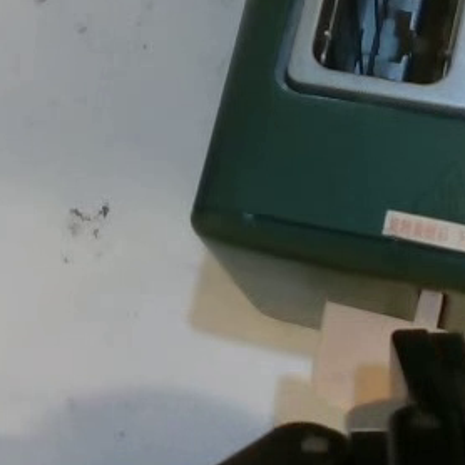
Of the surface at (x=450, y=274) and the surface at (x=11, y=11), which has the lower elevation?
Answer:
The surface at (x=11, y=11) is lower.
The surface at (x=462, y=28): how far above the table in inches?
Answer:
It's 6.3 inches up.
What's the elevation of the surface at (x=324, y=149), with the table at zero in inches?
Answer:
It's 6.3 inches up.
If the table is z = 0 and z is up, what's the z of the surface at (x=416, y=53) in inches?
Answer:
Its height is 3.1 inches.
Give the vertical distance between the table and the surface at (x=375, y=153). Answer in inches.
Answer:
It's 6.3 inches up.
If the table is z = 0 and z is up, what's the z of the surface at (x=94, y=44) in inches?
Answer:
Its height is 0.0 inches.
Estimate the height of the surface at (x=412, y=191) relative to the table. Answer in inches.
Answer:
Its height is 6.3 inches.
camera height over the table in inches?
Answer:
The camera is at 15.6 inches.
